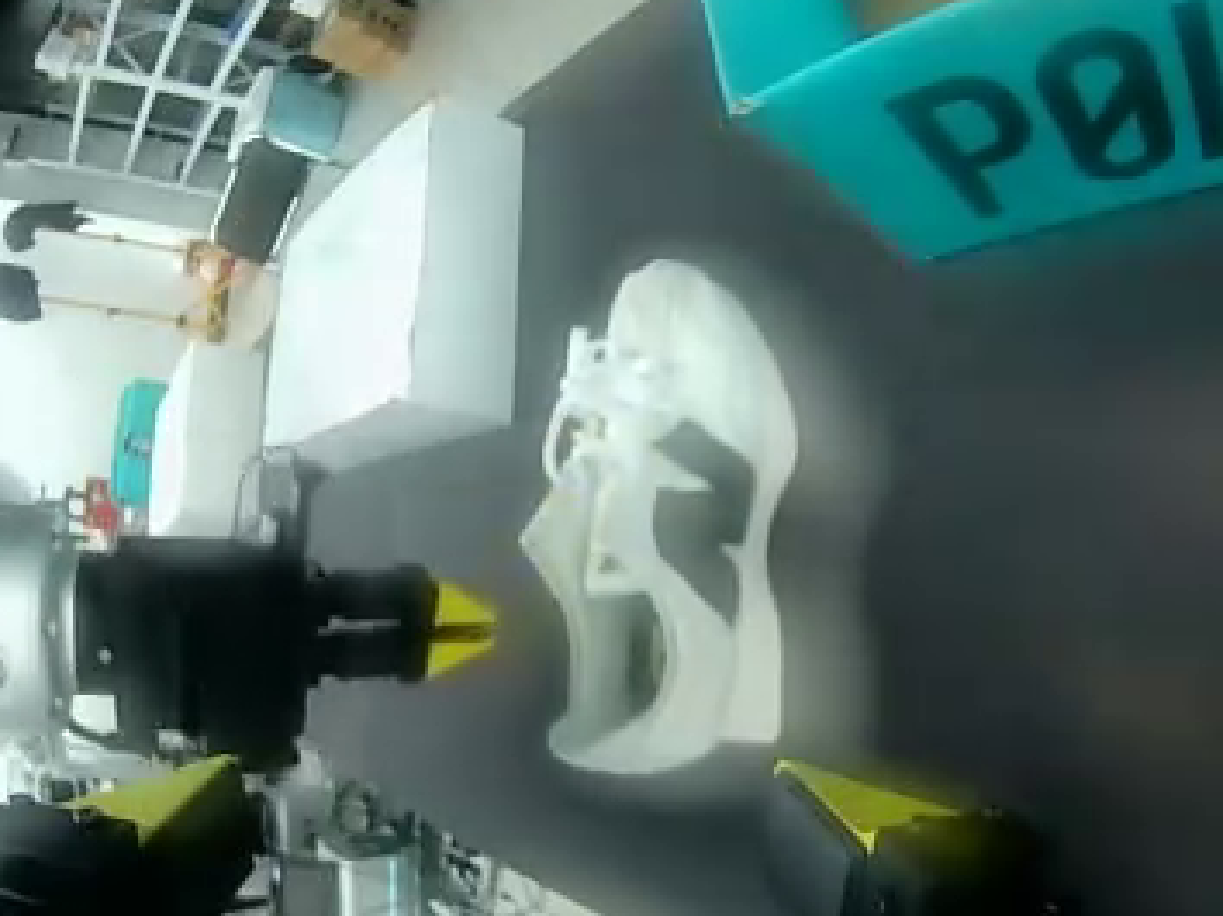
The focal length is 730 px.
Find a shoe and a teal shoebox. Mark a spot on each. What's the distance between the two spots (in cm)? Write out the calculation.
Shoe: pixel (671, 433), depth ≈ 37.1 cm
Teal shoebox: pixel (941, 146), depth ≈ 22.0 cm
Gap across the image ≈ 12.9 cm
Depth gap = 37.1 − 22.0 = 15.1 cm
Straight-line distance = √(gap across the image² + depth gap²) = √(12.9² + 15.1²) = 19.9 cm
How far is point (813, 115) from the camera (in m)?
0.22
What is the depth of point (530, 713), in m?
0.55
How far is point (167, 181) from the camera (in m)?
4.35
